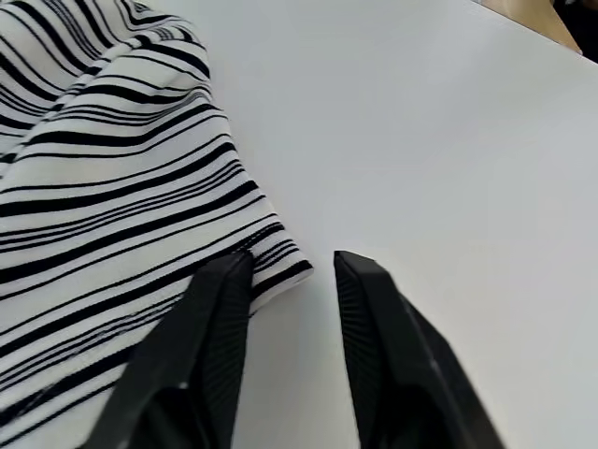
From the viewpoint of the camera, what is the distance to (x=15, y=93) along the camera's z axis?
12.0cm

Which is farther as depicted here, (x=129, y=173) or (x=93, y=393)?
(x=129, y=173)

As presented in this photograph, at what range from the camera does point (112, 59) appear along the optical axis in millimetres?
128

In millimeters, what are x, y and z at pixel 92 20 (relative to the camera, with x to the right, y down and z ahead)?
(-98, -107, 134)

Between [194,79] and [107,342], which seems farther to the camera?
[194,79]

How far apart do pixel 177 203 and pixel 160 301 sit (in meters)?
0.037

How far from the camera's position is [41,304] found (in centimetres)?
8.4

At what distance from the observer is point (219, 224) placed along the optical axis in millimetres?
104

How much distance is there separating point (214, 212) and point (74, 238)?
0.046 meters

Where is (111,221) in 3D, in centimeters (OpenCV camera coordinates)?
(-6.6, -0.7, 10.1)

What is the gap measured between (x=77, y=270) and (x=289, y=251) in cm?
6.8

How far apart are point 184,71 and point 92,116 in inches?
1.70

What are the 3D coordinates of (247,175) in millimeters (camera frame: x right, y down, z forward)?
(-20, -26, 112)

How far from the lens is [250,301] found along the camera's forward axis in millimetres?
91

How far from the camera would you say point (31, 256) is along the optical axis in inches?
3.50

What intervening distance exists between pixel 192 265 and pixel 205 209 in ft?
0.072

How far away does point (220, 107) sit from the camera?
0.127 m

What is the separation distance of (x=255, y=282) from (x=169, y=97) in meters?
0.090

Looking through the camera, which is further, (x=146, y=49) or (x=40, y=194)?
(x=146, y=49)

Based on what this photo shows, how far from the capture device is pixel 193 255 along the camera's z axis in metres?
0.100

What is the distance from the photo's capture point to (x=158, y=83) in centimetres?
12.1
